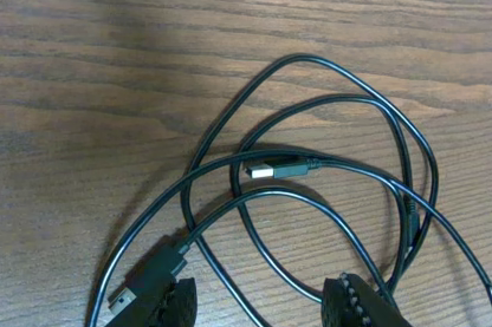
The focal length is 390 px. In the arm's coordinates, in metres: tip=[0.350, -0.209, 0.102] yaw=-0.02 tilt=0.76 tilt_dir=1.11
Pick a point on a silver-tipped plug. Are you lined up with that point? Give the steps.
Silver-tipped plug: at (276, 169)
Spot straight below the gripper: (177, 269)
Offset right in the image ≈ 0.047 m
Offset up in the image ≈ 0.053 m
Image right, in the arm's axes = (cos(yaw), sin(yaw)) = (cos(-0.02), sin(-0.02)) = (1.000, -0.020)
Image up, in the arm's axes = (-sin(yaw), cos(yaw)) = (0.020, 1.000)
Move = offset right * image right + offset up * image up = 0.047 * (1.000, -0.020) + 0.053 * (0.020, 1.000) = (0.048, 0.052) m
Target = tip + move = (0.350, -0.209) + (0.048, 0.052) = (0.398, -0.157) m
Distance to move = sqrt(0.048^2 + 0.052^2) = 0.071 m
Lined up (within 0.02 m)? 0.071 >= 0.02, so no
